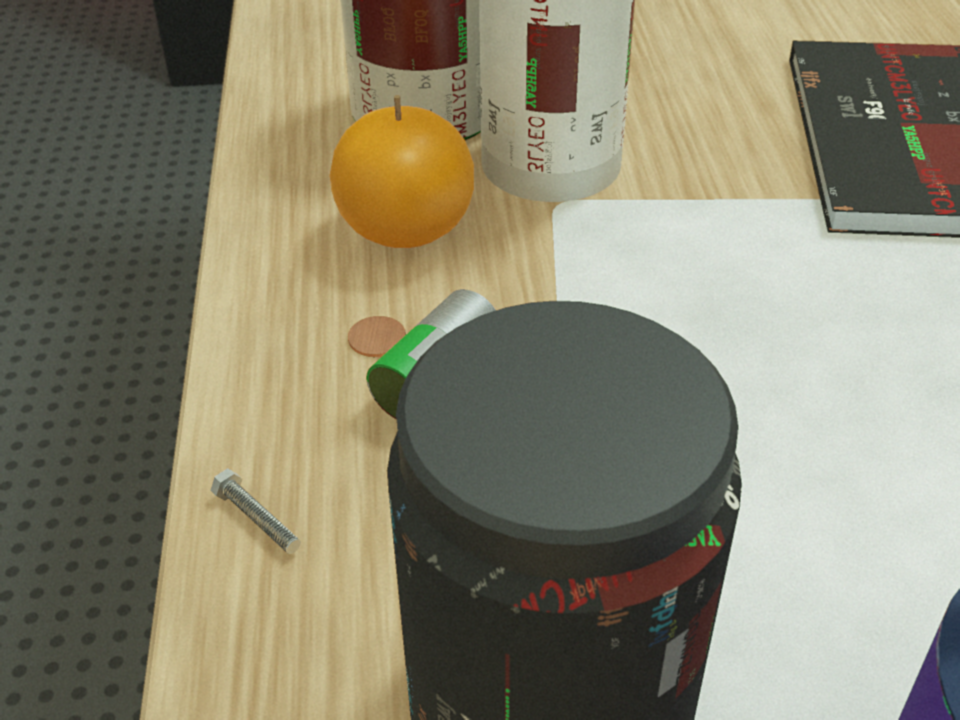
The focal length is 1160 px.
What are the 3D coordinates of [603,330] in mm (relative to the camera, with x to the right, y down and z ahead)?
(29, -7, 269)

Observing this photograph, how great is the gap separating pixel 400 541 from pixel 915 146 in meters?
0.37

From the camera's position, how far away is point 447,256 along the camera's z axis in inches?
19.22

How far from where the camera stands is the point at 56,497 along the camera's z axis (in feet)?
5.36

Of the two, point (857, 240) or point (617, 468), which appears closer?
point (617, 468)

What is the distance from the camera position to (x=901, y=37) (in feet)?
2.05

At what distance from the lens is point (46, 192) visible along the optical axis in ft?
7.18

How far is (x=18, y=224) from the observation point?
2.12 metres

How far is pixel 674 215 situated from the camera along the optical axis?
50.7 cm

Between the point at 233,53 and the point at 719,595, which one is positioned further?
the point at 233,53

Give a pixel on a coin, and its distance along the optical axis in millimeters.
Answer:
(375, 335), 449 millimeters

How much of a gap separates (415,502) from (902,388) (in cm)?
24.6

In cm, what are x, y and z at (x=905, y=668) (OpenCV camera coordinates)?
(12.4, 9.0, 34.0)

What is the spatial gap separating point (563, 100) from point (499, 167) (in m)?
0.05

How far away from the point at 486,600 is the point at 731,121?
384mm

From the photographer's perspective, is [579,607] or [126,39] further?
[126,39]

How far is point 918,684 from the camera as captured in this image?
21.9 cm

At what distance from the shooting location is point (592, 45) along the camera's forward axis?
0.47m
